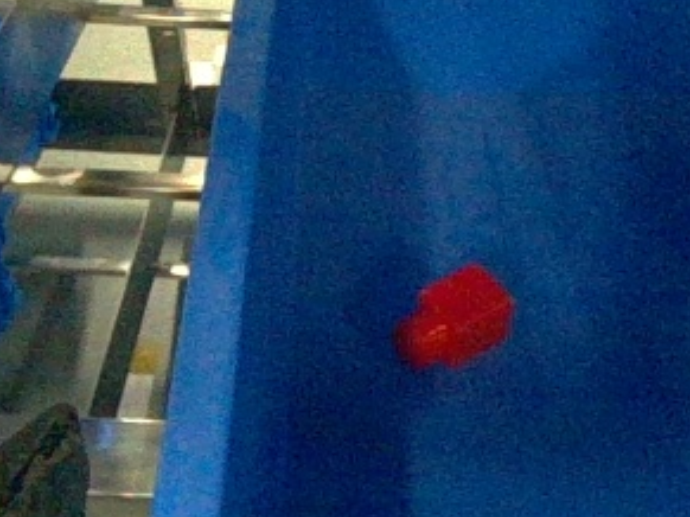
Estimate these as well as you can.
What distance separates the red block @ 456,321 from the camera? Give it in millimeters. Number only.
463

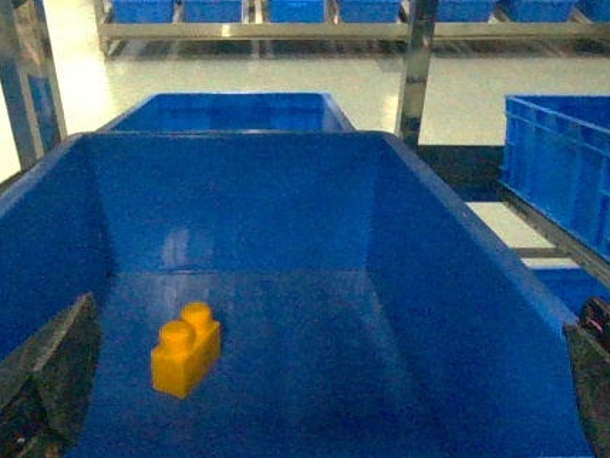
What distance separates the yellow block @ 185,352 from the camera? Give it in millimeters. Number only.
473

